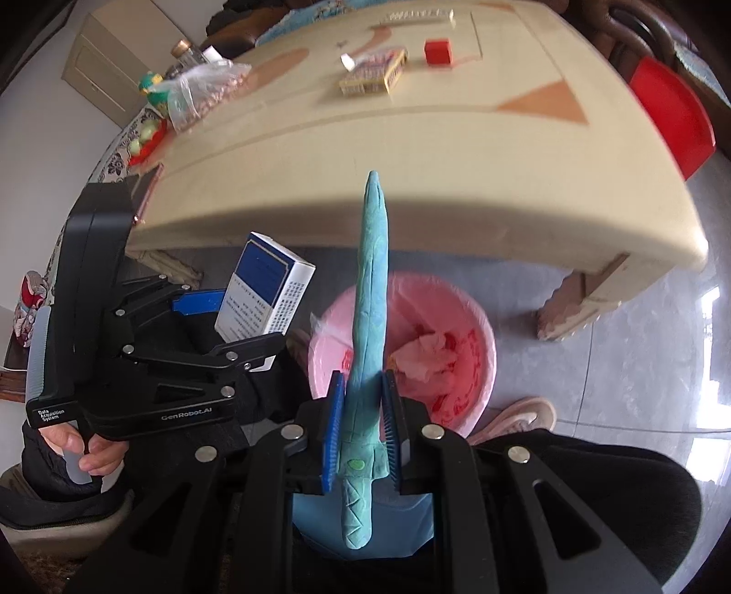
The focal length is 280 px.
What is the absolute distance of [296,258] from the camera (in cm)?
17.5

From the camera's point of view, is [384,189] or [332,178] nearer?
[384,189]

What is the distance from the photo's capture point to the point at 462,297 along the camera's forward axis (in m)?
0.354

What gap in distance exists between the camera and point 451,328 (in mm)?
470

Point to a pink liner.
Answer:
(475,347)

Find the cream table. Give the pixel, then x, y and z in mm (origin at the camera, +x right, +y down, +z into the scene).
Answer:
[457, 183], at (71, -93, 186)

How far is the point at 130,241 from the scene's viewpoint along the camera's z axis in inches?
17.48

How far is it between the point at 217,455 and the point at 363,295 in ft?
0.287

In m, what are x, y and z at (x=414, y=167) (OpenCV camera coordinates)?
(0.042, -0.113, 0.203)

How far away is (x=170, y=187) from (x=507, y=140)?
51.0 centimetres

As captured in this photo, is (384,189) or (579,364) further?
(579,364)

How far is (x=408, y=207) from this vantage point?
0.204m

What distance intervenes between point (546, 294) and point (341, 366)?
49.2cm

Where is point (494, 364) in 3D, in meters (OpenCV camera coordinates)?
(0.165, 0.070, 0.318)

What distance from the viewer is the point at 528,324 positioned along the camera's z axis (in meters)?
0.552

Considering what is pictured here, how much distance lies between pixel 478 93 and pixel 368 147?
0.446 ft

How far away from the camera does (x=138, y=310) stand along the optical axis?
14.1cm

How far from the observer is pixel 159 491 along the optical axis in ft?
0.145

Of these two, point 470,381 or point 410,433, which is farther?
point 470,381
